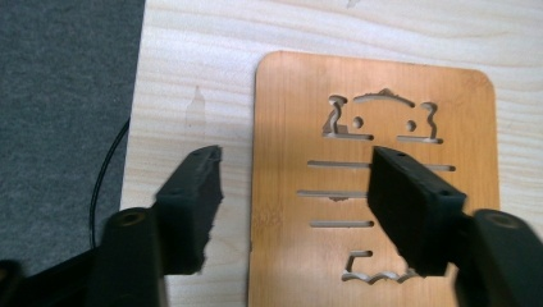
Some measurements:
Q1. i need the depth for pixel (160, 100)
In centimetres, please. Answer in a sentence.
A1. Measured from the camera, pixel (160, 100) is 13.7 centimetres away.

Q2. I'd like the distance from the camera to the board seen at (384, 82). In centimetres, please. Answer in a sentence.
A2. The z-distance from the camera to the board seen at (384, 82) is 15.6 centimetres.

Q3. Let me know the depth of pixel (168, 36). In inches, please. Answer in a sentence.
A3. The depth of pixel (168, 36) is 5.5 inches.

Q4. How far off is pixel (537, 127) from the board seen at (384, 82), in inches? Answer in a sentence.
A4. A straight line from the board seen at (384, 82) to pixel (537, 127) would be 4.1 inches long.

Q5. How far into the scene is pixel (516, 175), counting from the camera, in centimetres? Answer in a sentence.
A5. Seen from the camera, pixel (516, 175) lies at a depth of 16.6 centimetres.

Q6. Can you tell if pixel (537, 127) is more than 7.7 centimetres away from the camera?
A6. yes

